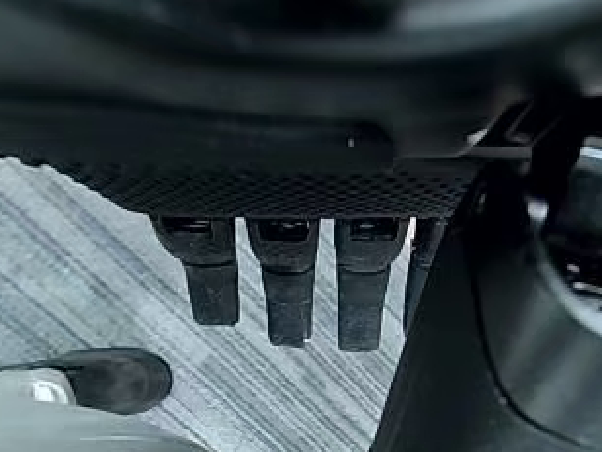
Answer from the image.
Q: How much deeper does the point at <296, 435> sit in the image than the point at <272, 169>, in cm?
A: about 52.9 cm
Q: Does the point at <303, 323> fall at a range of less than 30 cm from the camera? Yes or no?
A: yes
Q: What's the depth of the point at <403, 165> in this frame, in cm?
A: about 7.7 cm
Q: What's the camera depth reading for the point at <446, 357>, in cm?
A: about 5.9 cm
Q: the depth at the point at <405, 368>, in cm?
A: about 6.9 cm
